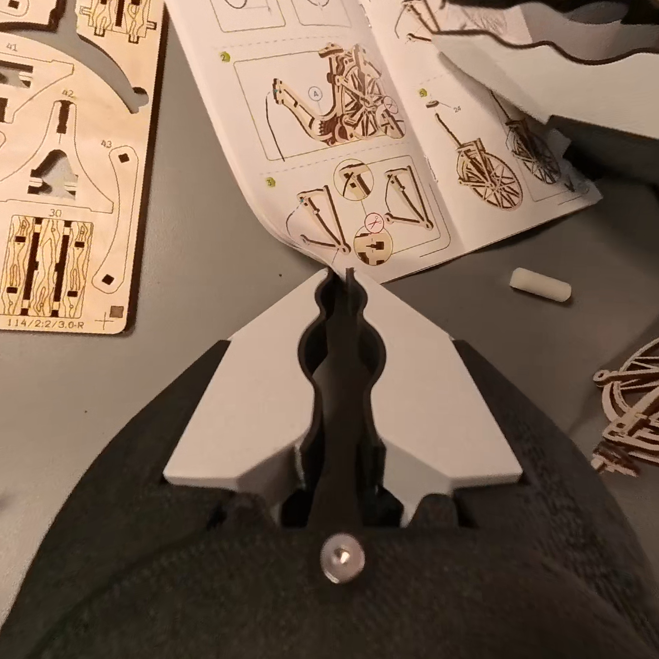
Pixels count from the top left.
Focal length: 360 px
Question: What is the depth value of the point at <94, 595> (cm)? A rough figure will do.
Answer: 5 centimetres.

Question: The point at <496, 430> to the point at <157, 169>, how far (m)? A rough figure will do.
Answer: 0.15 metres.

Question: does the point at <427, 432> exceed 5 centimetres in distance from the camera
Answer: Yes.

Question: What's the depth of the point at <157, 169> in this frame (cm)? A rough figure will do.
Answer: 14 centimetres.

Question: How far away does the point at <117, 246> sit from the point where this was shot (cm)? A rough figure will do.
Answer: 14 centimetres.

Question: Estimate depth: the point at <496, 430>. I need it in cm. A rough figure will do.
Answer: 7 centimetres.

